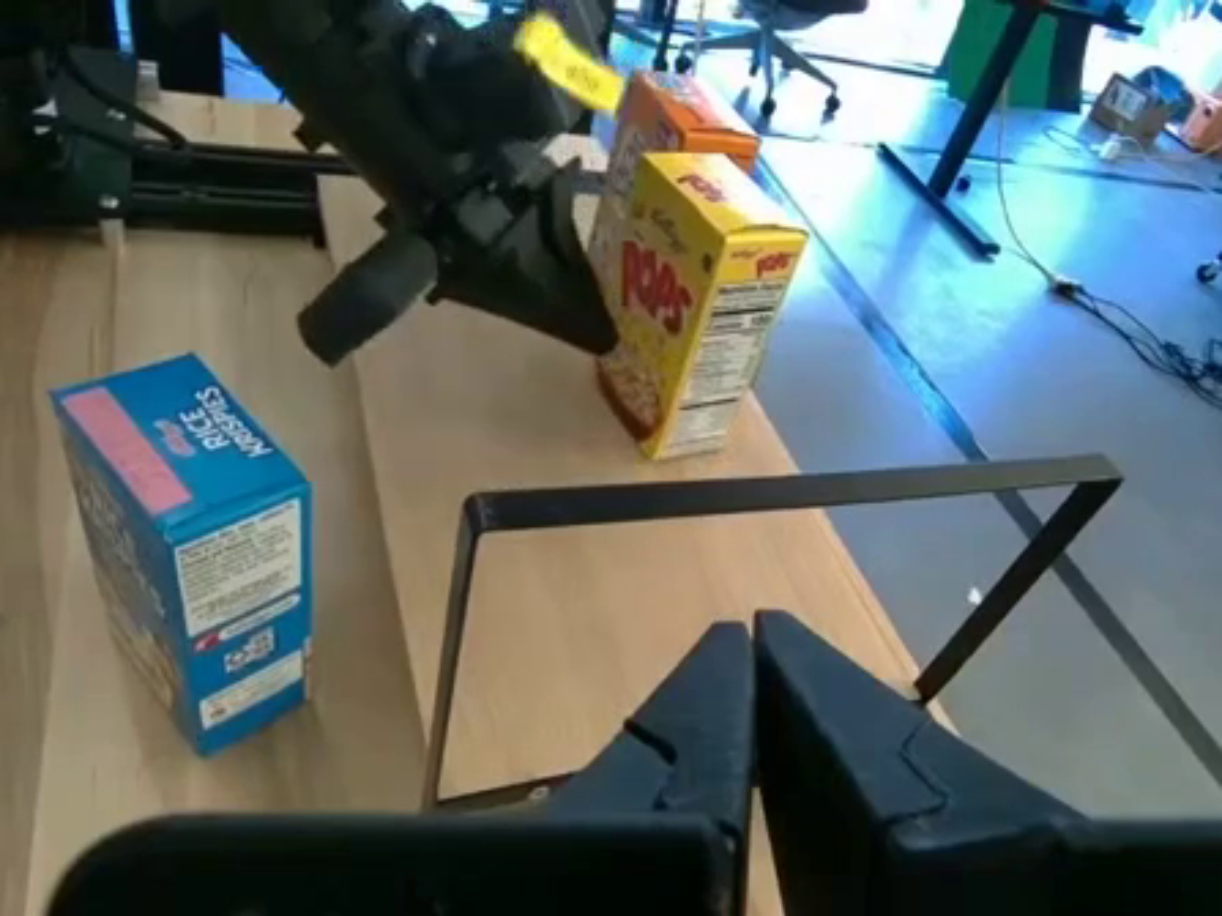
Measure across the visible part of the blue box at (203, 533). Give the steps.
Physical size ~ 13.3 cm
Opposite edges: (161, 364), (252, 730)
Apparent size = sqrt((252 - 161)**2 + (730 - 364)**2) = 377 px
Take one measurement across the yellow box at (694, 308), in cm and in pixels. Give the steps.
Physical size ~ 13.5 cm
Opposite edges: (657, 458), (732, 161)
Apparent size = sqrt((732 - 657)**2 + (458 - 161)**2) = 306 px
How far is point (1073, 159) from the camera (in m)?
3.937
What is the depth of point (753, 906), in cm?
33.1
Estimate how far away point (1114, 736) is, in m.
1.583
